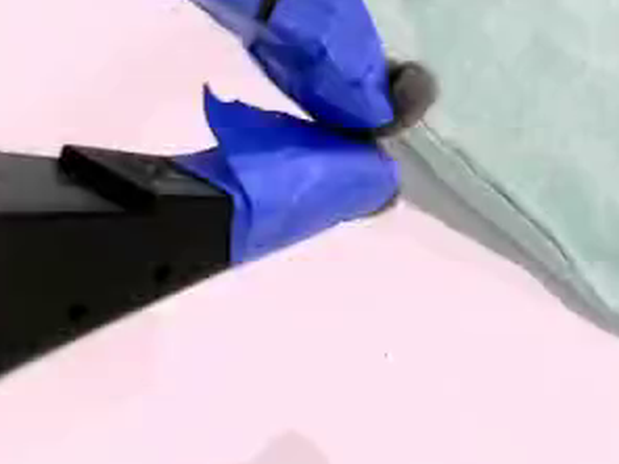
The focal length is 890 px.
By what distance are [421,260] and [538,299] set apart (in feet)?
0.088

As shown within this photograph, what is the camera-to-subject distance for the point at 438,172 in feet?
0.655

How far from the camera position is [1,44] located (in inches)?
10.13

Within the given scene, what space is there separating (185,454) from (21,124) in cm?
10.6

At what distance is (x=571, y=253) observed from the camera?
17.6cm

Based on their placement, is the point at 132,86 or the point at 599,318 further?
the point at 132,86

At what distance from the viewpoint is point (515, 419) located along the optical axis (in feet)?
0.538

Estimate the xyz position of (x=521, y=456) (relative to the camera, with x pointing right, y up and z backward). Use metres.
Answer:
(0.038, -0.044, -0.159)

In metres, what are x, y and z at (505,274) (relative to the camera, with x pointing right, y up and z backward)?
(0.040, -0.010, -0.183)

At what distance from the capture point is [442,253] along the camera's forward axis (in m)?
0.190

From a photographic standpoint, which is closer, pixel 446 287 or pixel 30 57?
pixel 446 287

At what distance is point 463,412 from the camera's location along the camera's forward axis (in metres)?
0.166

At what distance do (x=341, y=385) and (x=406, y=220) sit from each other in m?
0.043

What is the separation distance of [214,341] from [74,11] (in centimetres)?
12.6

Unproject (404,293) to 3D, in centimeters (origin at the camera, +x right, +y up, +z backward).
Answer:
(1.9, -1.4, -18.5)

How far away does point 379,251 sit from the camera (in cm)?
19.3

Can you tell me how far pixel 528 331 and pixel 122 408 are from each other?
0.253 feet

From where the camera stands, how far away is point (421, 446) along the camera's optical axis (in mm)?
164

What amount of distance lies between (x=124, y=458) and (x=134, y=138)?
86mm

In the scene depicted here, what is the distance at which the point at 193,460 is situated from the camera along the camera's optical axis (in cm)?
17.2

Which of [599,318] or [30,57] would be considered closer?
[599,318]
